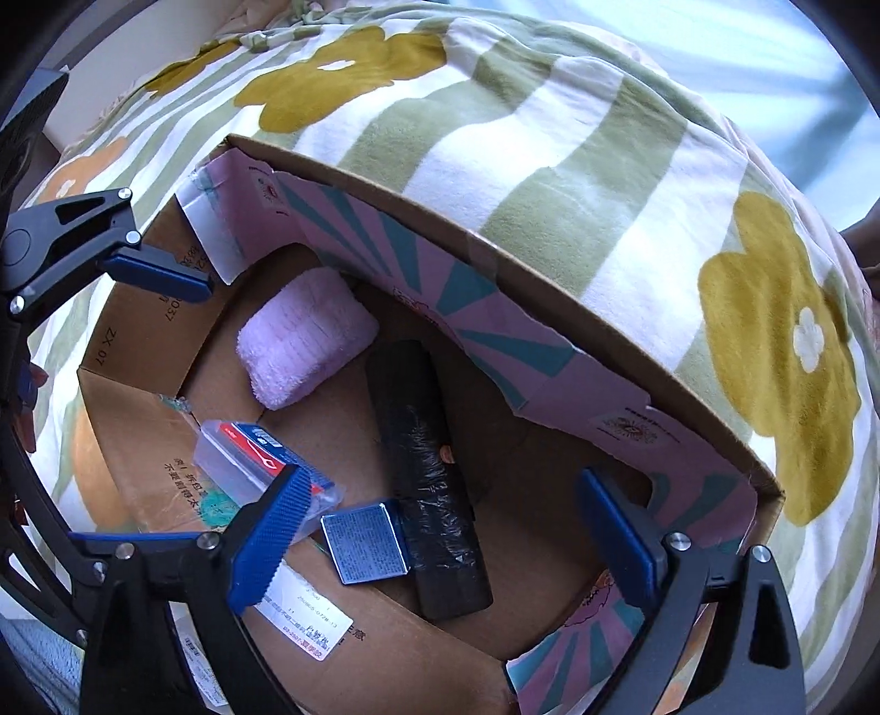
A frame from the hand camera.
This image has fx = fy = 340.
To fit around the black bag roll, the fingers should spread 3.4 cm.
The photo places the black bag roll at a depth of 14.2 cm.
Seen from the camera, the cardboard box lies at a depth of 16.0 cm.
